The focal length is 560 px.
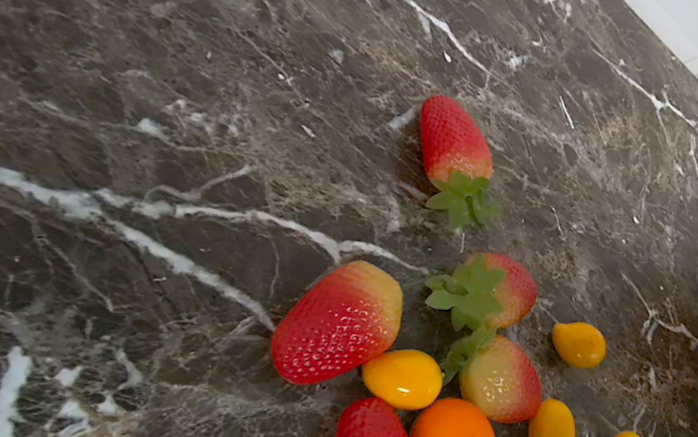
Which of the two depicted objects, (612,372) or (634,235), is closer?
(612,372)

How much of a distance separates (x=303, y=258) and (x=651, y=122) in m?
0.387

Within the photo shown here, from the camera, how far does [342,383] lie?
10.40 inches

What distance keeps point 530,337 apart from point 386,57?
18.0 centimetres

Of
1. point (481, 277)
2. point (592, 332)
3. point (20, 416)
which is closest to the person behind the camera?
point (20, 416)

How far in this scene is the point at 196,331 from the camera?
0.243 meters

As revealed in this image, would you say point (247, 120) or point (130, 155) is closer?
point (130, 155)

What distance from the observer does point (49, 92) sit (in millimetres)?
248

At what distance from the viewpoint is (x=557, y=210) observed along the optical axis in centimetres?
37.4

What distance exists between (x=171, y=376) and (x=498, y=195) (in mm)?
208

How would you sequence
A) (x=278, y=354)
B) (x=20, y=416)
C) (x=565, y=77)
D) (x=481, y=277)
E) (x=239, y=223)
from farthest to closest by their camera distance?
(x=565, y=77)
(x=481, y=277)
(x=239, y=223)
(x=278, y=354)
(x=20, y=416)

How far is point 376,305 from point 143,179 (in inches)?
4.07

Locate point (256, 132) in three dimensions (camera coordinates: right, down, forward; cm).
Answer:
(-3.9, -3.7, 28.3)

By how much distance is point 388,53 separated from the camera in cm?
33.8

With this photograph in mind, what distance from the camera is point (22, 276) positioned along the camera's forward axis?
225mm

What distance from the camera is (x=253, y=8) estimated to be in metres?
0.302

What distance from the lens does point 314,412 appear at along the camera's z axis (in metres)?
0.254

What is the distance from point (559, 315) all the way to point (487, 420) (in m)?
0.110

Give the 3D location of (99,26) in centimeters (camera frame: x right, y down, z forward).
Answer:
(-9.6, -7.3, 26.4)

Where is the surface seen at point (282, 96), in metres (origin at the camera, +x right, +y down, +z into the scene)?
(-0.029, -0.056, 0.294)

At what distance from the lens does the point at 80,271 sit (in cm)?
23.3

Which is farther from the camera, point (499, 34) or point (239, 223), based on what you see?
point (499, 34)

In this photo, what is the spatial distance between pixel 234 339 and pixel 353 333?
1.87 inches
